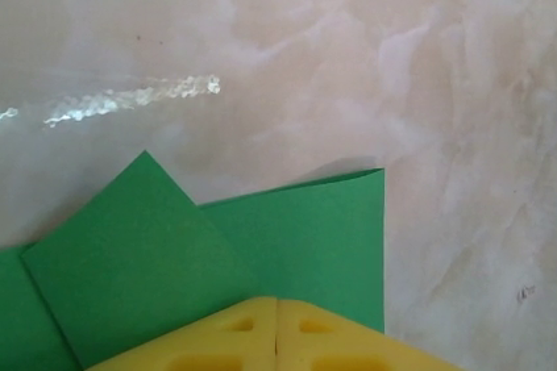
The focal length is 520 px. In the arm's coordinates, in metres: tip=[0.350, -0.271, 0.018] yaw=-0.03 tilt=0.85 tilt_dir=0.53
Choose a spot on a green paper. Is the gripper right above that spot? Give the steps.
Green paper: pixel (310, 240)
Where the gripper would land: (261, 318)
Error right in the image ≈ 0.011 m
Error up in the image ≈ 0.014 m
Image right, in the arm's axes = (cos(yaw), sin(yaw)) = (cos(-0.03), sin(-0.03)) = (1.000, -0.030)
Image up, in the arm's axes = (-sin(yaw), cos(yaw)) = (0.030, 1.000)
Move = error right × image right + error up × image up = 0.011 × (1.000, -0.030) + 0.014 × (0.030, 1.000) = (0.011, 0.014) m
Target = tip + move = (0.350, -0.271) + (0.011, 0.014) = (0.361, -0.257) m
Length of the move = √(0.011² + 0.014²) = 0.018 m
Lined up (within 0.02 m)? 0.018 < 0.02, so yes
